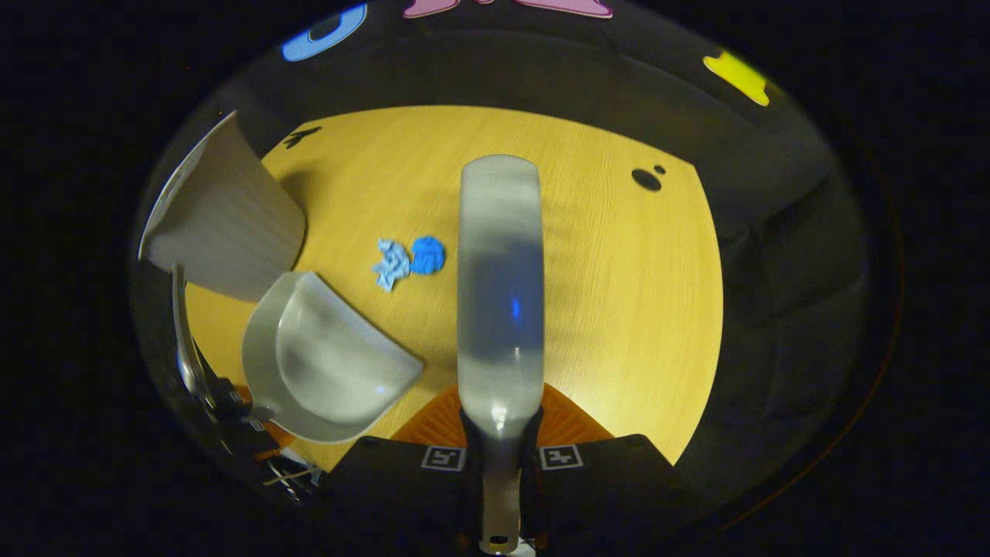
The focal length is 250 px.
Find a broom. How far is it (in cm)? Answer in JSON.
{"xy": [500, 294], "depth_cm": 9.4}
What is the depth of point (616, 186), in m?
0.274
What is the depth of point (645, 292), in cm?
22.5
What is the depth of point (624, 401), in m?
0.191
